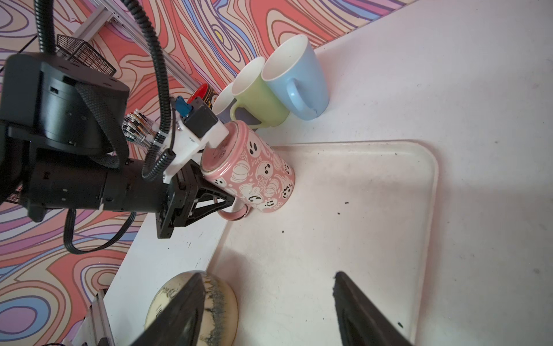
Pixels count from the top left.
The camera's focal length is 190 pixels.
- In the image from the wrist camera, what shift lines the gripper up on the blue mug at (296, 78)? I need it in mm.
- right by 47mm, then up by 76mm
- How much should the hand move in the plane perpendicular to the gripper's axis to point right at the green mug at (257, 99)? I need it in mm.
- left by 9mm, then up by 41mm
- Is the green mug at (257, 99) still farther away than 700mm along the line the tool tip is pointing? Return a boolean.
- false
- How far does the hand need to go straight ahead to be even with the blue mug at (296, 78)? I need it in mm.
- 235mm
